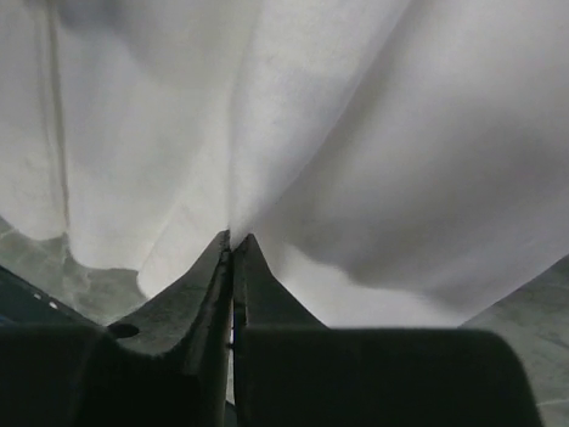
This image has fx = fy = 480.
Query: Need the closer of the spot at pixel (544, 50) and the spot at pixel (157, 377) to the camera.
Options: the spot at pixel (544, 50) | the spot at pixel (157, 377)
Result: the spot at pixel (157, 377)
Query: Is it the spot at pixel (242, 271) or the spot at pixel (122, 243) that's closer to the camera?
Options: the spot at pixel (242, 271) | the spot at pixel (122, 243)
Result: the spot at pixel (242, 271)
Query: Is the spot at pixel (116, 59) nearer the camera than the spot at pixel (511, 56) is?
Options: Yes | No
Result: No
